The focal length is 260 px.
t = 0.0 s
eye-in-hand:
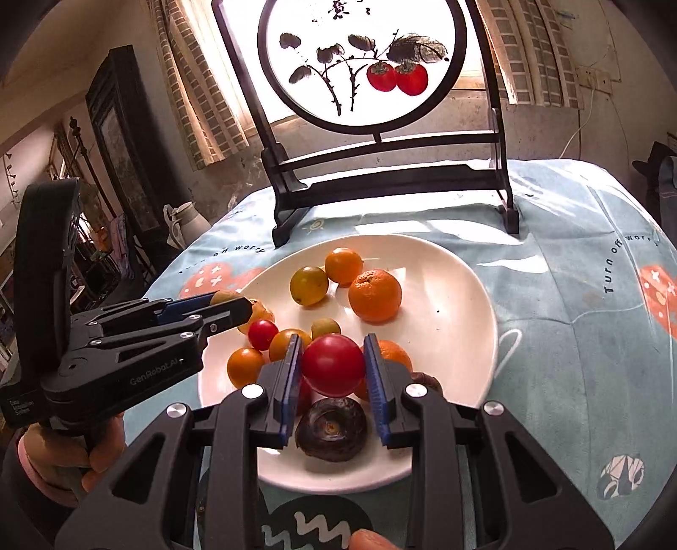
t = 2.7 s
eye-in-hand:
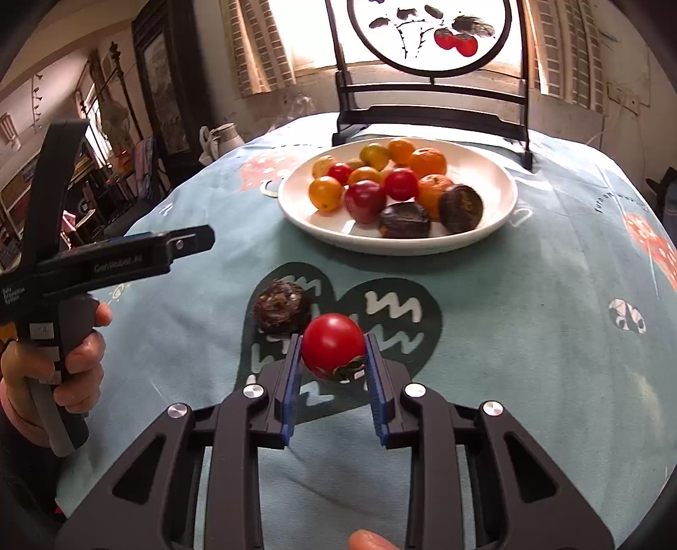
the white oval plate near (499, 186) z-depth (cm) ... 22.6
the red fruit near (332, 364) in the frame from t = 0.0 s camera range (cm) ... 11.2
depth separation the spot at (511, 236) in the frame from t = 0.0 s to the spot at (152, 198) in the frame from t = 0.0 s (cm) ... 90.6
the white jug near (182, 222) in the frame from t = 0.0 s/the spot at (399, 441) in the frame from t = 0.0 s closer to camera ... spot at (399, 441) in the frame from t = 0.0 s
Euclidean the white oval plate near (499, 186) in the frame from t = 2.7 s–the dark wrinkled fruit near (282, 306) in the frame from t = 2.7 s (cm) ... 24.7
